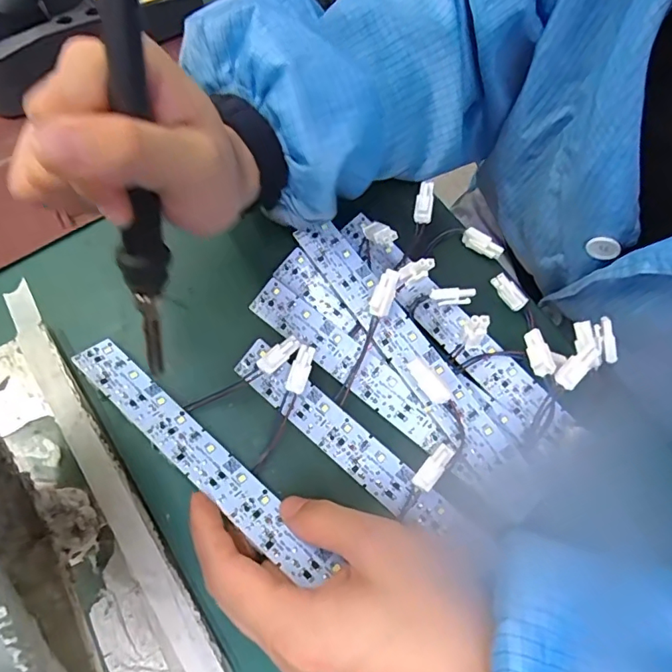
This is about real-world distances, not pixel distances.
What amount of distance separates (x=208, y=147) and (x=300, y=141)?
0.058 metres

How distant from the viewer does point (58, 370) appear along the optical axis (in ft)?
0.933

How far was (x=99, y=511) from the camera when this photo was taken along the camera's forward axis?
26.3 centimetres

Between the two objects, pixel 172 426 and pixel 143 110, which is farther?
pixel 172 426

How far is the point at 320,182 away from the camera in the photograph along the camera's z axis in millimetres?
246

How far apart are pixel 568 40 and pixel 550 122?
0.173ft

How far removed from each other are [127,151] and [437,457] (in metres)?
0.199

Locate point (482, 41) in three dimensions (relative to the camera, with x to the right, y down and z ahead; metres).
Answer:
(0.092, -0.184, 0.310)

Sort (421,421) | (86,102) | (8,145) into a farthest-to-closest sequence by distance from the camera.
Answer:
(8,145) > (421,421) > (86,102)

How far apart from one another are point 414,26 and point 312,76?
11.5cm

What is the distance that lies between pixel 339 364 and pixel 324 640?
141 mm

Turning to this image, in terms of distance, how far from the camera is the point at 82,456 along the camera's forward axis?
10.71 inches

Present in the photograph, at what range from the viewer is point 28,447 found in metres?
0.274

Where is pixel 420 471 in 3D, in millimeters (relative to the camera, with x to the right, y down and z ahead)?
(44, 71, 258)

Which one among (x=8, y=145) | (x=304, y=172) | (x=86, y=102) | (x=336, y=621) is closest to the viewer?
(x=86, y=102)

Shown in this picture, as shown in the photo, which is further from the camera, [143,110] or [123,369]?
[123,369]

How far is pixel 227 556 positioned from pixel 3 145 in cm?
32.7

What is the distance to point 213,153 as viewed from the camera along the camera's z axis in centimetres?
19.5

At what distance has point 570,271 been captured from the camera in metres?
0.360

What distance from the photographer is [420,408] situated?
27.7cm

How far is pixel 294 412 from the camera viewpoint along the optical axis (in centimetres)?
27.7

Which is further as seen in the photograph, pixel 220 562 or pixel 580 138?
pixel 580 138

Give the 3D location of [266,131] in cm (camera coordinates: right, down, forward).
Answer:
(-3.6, -10.5, 25.5)
